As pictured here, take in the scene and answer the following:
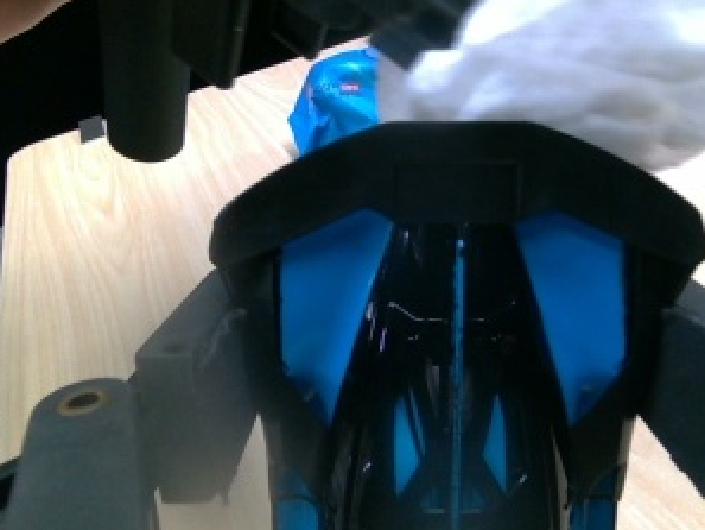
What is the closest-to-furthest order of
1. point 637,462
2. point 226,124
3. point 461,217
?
1. point 461,217
2. point 637,462
3. point 226,124

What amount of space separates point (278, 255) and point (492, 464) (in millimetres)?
48

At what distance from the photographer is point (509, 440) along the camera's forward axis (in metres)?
0.082

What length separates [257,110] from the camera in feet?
1.540

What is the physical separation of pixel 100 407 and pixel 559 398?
6.3 cm

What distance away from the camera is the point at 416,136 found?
6.4cm

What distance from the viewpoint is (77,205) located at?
1.312ft

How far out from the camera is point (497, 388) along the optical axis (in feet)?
0.272

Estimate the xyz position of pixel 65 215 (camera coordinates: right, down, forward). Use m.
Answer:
(-0.208, -0.037, 0.391)

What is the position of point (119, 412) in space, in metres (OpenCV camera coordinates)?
(-0.027, 0.017, 0.063)

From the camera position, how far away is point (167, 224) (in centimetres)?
35.9

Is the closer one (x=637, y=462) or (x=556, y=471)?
(x=556, y=471)

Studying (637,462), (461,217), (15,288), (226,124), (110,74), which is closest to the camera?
(461,217)

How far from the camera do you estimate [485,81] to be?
7.7cm

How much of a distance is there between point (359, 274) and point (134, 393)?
0.108 feet

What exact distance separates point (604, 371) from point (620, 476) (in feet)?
0.057

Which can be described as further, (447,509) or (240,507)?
(240,507)

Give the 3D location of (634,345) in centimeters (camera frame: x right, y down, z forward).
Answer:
(4.3, 1.2, 7.4)

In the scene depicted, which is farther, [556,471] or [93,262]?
[93,262]

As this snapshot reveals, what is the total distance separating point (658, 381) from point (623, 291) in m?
0.016

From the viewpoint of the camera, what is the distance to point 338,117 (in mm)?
292

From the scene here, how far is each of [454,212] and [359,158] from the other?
1.4 cm

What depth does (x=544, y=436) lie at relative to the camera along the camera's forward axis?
8.2cm
